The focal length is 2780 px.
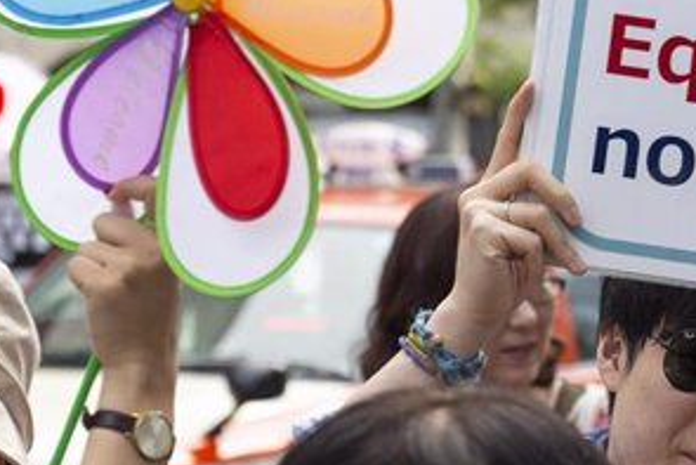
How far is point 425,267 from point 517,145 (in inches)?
68.7

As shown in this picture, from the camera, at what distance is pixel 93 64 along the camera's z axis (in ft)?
9.84

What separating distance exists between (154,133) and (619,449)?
634mm

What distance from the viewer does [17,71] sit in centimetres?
1281

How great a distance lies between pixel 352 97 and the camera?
9.87ft

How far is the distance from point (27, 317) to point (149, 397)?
22.4 inches

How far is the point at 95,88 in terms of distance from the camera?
2.98 meters

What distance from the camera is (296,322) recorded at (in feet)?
27.6

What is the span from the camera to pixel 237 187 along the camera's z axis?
2.87m

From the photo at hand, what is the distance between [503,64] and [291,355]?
29953 mm

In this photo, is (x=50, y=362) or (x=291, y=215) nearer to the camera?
(x=291, y=215)

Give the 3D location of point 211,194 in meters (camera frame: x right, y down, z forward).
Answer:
(-0.14, -0.04, 2.87)

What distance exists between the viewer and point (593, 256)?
2.93 meters

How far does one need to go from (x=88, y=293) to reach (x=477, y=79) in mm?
34236

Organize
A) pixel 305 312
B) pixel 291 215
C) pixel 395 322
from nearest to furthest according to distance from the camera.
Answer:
pixel 291 215 < pixel 395 322 < pixel 305 312

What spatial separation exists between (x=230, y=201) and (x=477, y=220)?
260 mm

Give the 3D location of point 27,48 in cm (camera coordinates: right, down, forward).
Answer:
(-383, -220, 3327)

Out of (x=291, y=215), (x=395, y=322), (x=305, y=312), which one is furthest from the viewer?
(x=305, y=312)

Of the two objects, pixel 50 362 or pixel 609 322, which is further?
pixel 50 362

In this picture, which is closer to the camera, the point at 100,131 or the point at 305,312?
the point at 100,131

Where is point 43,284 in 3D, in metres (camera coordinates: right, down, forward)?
(-0.98, 0.17, 8.94)

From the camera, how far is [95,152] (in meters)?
2.99

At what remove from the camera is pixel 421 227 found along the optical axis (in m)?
4.80
